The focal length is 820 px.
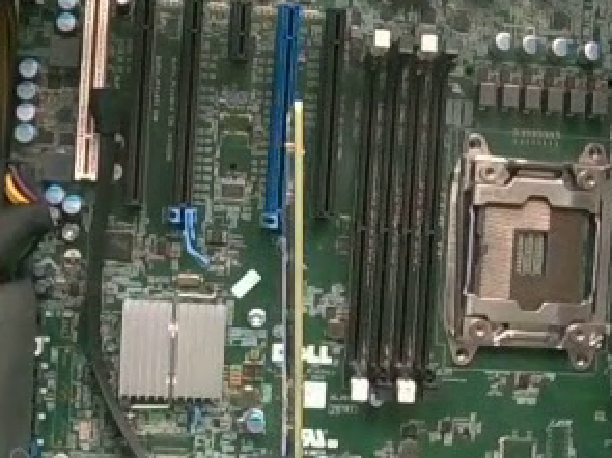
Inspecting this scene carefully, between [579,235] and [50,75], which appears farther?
[579,235]

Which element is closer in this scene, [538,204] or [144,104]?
[144,104]

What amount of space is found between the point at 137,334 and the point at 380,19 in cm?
17.3

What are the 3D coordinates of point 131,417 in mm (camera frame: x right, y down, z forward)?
(-75, 81, 346)

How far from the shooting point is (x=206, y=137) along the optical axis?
352 millimetres

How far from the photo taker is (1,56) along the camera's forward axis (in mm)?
323

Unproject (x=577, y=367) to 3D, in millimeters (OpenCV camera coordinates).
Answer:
(122, 63, 381)

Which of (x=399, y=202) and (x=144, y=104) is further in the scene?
(x=399, y=202)

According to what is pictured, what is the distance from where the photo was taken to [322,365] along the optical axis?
0.363 m

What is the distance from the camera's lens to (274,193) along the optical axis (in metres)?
0.348

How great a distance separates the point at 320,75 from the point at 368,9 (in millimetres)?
37

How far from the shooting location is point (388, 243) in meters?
0.362

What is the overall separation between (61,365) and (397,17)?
0.694 ft

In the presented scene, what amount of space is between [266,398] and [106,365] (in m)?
0.071

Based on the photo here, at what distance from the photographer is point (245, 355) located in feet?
1.174

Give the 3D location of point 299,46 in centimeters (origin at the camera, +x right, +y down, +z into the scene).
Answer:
(-0.3, -8.0, 35.6)

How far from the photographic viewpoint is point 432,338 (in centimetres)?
37.0

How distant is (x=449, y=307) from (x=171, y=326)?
0.123m

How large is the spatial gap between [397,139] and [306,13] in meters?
0.068

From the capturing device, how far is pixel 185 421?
354 mm

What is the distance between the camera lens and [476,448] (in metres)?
0.375
